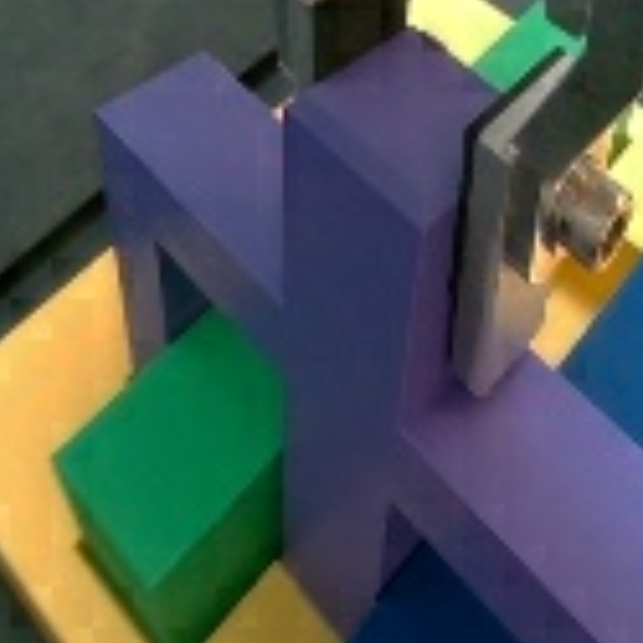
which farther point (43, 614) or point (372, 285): Point (43, 614)
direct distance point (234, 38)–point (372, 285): 10.5 in
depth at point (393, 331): 5.1 in
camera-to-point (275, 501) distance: 7.7 in
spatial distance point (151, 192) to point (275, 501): 2.4 in
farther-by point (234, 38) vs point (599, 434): 9.3 in
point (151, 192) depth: 7.2 in
